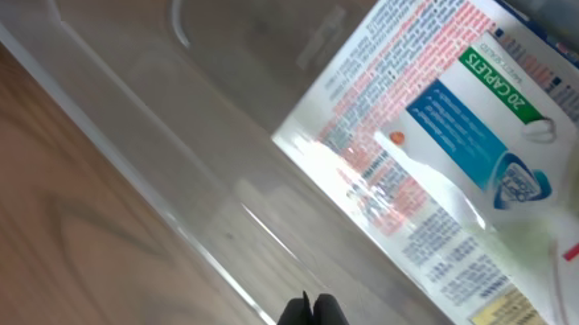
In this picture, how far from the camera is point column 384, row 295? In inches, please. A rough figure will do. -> 8 inches, roughly.
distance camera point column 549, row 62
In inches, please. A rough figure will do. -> About 6 inches from the camera.
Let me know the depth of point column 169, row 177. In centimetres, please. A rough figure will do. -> I'd estimate 26 centimetres.
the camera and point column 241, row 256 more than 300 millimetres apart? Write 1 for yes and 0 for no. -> 0
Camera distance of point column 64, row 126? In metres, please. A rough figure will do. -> Its depth is about 0.29 metres.
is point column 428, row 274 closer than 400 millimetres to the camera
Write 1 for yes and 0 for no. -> 1
